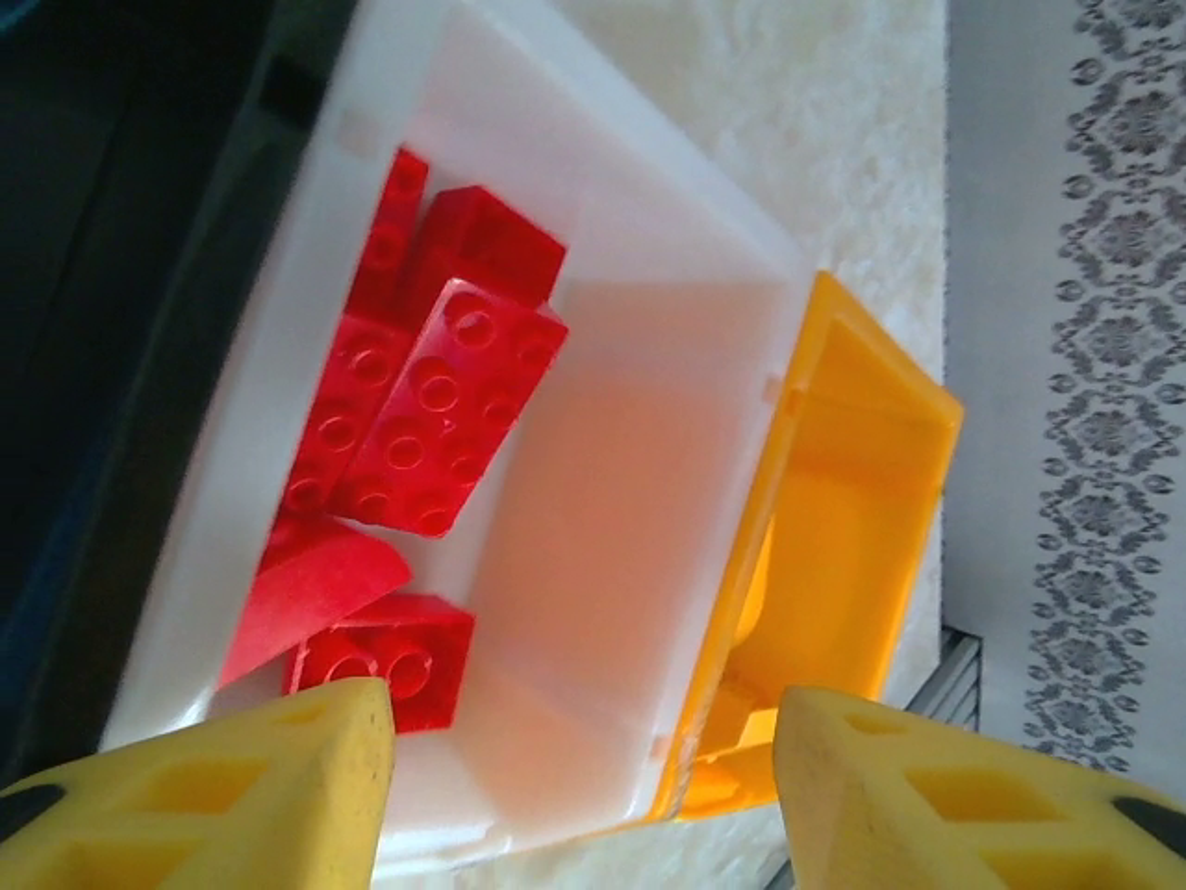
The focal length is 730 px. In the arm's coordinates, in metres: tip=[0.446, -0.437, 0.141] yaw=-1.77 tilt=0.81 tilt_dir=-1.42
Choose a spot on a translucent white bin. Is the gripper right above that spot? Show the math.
Translucent white bin: at (612, 483)
Going straight down, the gripper lands at: (310, 558)
Error right in the picture ~ 0.078 m
Error up in the picture ~ 0.004 m
Picture right, in the arm's axes = (cos(yaw), sin(yaw)) = (cos(-1.77), sin(-1.77)) = (-0.198, -0.980)
Picture up, in the arm's axes = (-sin(yaw), cos(yaw)) = (0.980, -0.198)
Move = error right * picture right + error up * picture up = 0.078 * (-0.198, -0.980) + 0.004 * (0.980, -0.198) = (-0.012, -0.077) m
Goal = tip + move = (0.446, -0.437) + (-0.012, -0.077) = (0.434, -0.514) m
Length of the move = sqrt((-0.012)**2 + (-0.077)**2) = 0.078 m
Lined up (within 0.02 m)? 0.078 >= 0.02, so no
